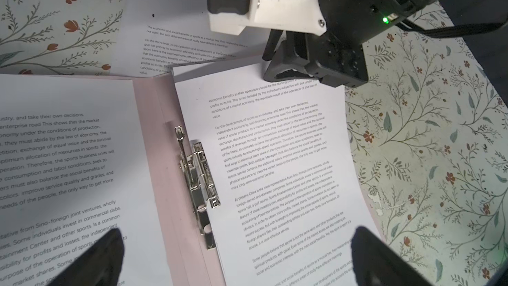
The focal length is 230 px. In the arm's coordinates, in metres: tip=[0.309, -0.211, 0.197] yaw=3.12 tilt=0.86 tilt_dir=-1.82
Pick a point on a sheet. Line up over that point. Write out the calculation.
Sheet: pixel (269, 130)
Spot straight below the gripper: (193, 218)
Gap right in the image ≈ 0.096 m
Gap up in the image ≈ 0.100 m
Image right, in the arm's axes = (cos(yaw), sin(yaw)) = (cos(3.12), sin(3.12)) = (-1.000, 0.022)
Image up, in the arm's axes = (-sin(yaw), cos(yaw)) = (-0.022, -1.000)
Move = gap right × image right + gap up × image up = 0.096 × (-1.000, 0.022) + 0.100 × (-0.022, -1.000) = (-0.098, -0.098) m
Goal = tip + move = (0.309, -0.211) + (-0.098, -0.098) = (0.211, -0.309) m
Length of the move = √((-0.098)² + (-0.098)²) = 0.139 m
Lined up before moving (within 0.02 m)? 0.139 ≥ 0.02, so no
